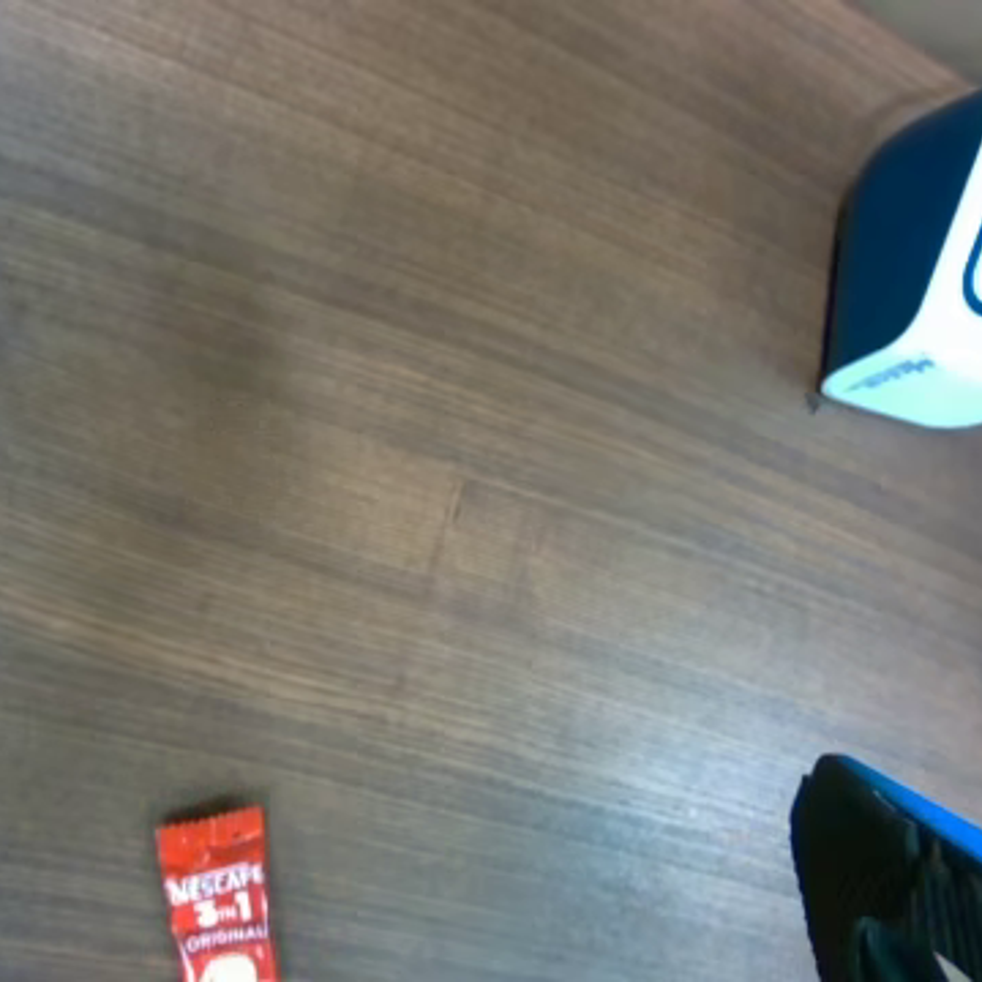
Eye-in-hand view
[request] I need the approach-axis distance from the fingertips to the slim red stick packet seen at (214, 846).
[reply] About 13.5 centimetres
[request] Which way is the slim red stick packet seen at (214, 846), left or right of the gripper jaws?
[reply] Left
